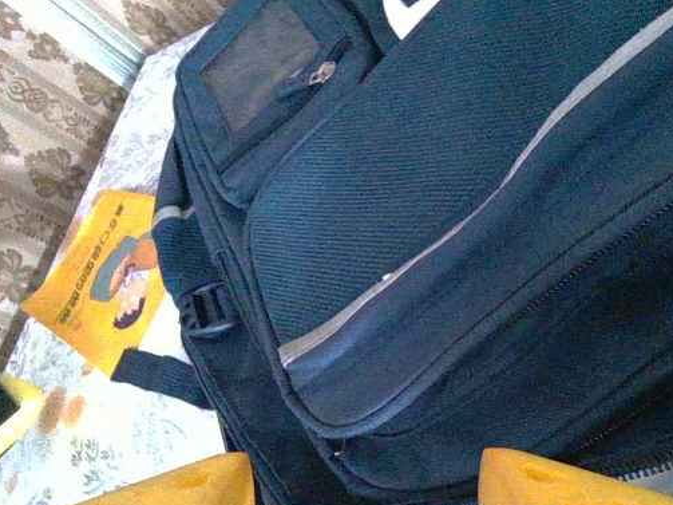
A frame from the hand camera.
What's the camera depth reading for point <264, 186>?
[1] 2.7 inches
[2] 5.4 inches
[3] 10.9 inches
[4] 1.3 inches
[3] 10.9 inches
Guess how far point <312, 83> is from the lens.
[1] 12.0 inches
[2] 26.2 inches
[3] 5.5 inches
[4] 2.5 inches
[1] 12.0 inches
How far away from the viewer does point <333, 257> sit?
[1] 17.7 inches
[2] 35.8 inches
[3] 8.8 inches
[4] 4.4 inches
[3] 8.8 inches
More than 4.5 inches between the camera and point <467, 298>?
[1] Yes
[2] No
[1] Yes
